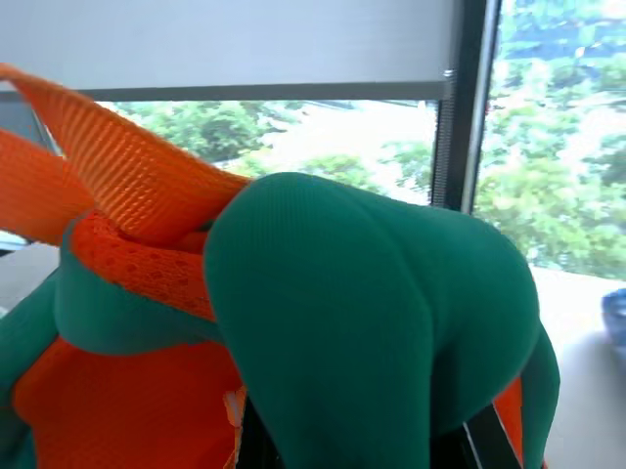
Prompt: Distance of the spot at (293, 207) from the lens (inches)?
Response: 2.4 inches

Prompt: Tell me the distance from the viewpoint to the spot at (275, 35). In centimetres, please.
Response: 68.0 centimetres

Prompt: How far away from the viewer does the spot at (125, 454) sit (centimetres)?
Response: 10.1 centimetres

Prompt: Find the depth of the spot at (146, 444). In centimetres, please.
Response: 10.1 centimetres

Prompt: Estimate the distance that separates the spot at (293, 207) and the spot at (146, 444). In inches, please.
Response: 3.2 inches

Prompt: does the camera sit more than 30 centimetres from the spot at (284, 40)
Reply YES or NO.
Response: YES

